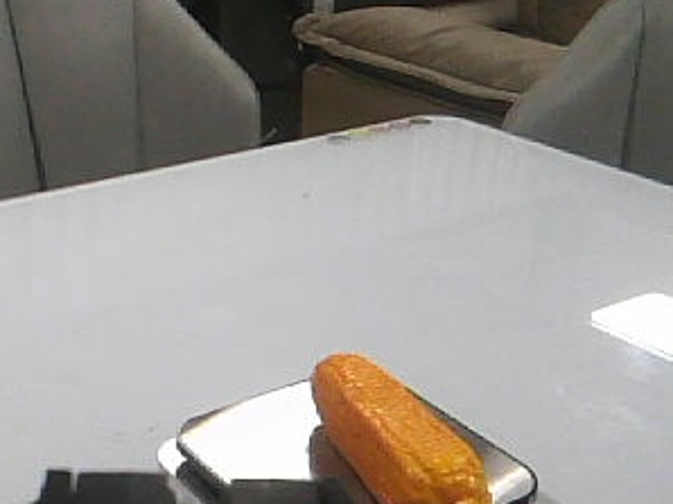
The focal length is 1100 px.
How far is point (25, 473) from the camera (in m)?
0.603
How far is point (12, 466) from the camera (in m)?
0.610
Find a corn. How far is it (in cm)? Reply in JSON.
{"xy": [412, 462], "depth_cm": 48.2}
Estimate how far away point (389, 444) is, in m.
0.497
